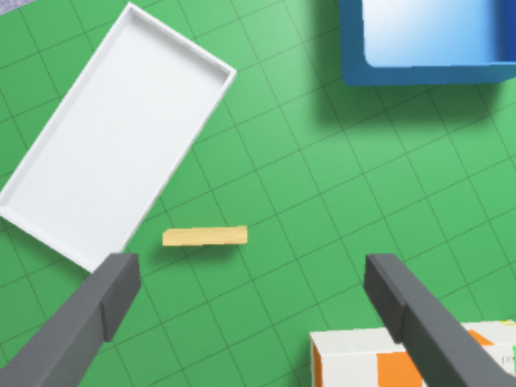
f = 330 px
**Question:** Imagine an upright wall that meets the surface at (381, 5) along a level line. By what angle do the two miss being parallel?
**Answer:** 90°

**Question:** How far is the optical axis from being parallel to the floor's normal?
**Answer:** 5°

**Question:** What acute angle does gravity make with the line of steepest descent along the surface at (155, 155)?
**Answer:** 90°

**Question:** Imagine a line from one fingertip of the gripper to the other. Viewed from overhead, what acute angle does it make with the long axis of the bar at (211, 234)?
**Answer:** 2°

